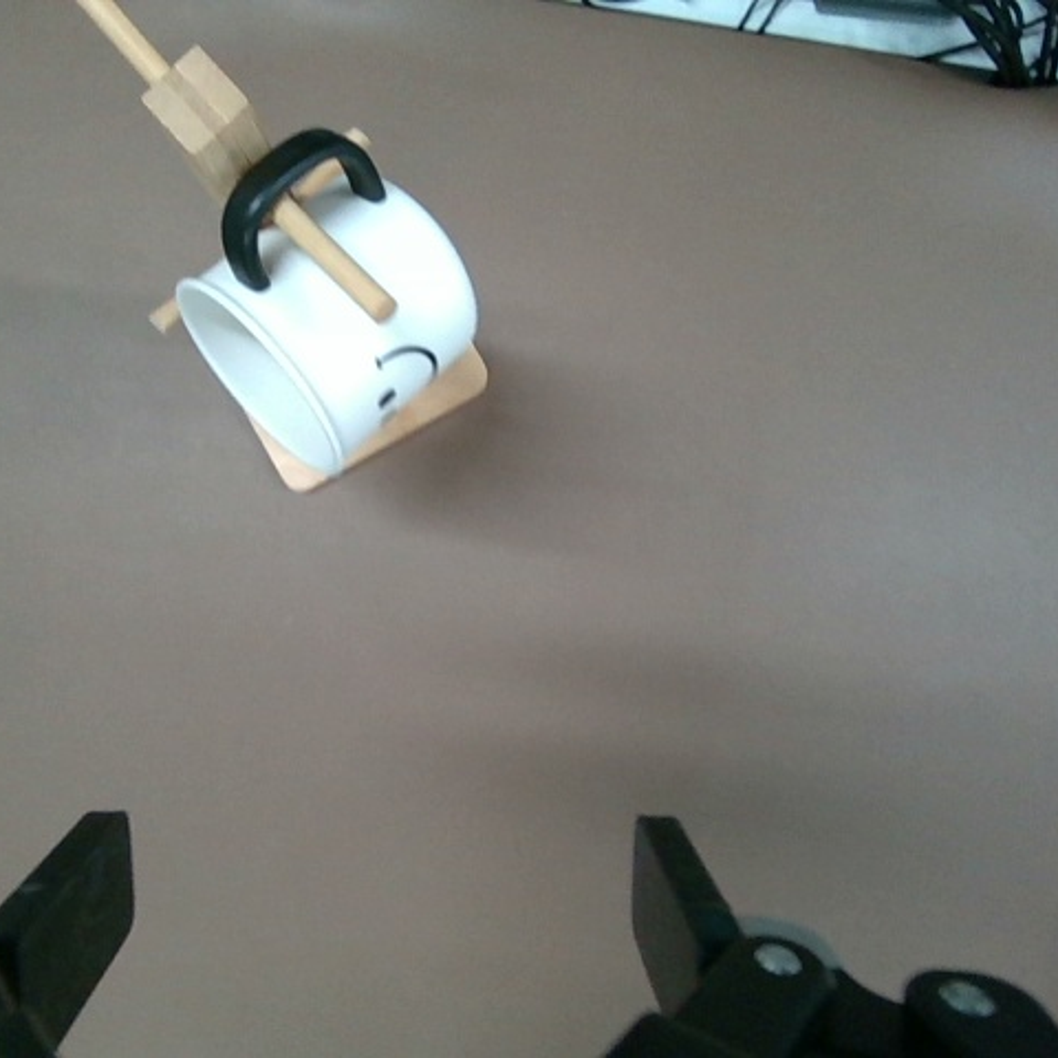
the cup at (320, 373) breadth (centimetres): 10.0
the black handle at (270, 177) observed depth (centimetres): 27.7
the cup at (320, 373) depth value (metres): 0.304
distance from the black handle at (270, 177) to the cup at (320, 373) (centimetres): 6.6
